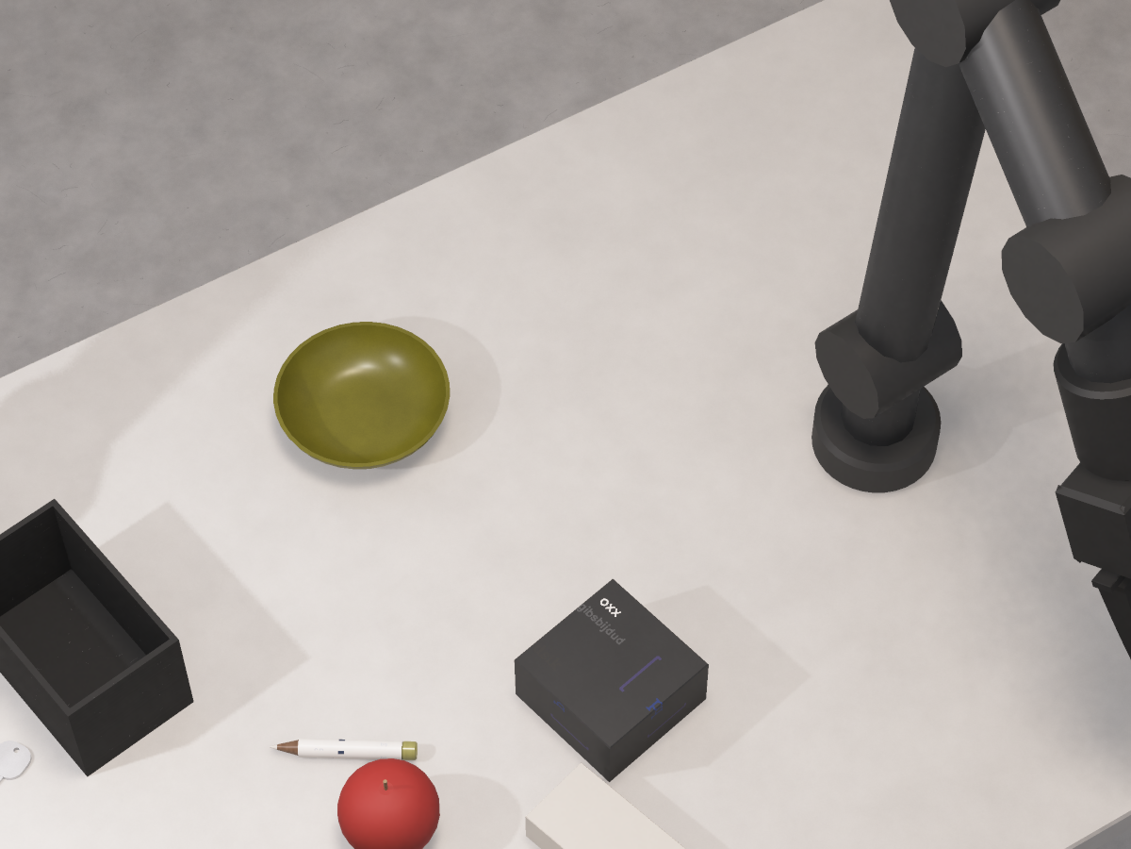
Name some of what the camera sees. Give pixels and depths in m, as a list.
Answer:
- bowl [361, 394]: 2.006 m
- marker [350, 749]: 1.838 m

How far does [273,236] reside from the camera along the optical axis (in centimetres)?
314.4

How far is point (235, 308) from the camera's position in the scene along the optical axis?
6.741 feet

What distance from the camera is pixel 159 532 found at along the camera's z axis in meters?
1.95

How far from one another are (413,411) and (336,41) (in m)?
1.39

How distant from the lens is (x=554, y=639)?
1841mm

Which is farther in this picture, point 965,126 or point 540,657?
point 540,657

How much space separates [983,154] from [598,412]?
0.38 metres

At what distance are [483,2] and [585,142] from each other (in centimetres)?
123.9

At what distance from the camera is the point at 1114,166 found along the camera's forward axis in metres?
3.19

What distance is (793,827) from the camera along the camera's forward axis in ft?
5.96

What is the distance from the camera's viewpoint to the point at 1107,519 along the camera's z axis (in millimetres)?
1614

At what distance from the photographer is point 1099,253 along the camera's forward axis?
1515 millimetres

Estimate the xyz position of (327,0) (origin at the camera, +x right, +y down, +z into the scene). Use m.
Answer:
(-0.285, -0.508, 3.344)

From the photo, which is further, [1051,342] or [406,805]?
[1051,342]

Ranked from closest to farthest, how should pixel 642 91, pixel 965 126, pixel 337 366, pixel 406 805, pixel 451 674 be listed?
1. pixel 965 126
2. pixel 406 805
3. pixel 451 674
4. pixel 337 366
5. pixel 642 91

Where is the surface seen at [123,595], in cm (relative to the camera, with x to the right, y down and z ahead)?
(-29.1, 11.3, 183.9)

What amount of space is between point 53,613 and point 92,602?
0.091 feet
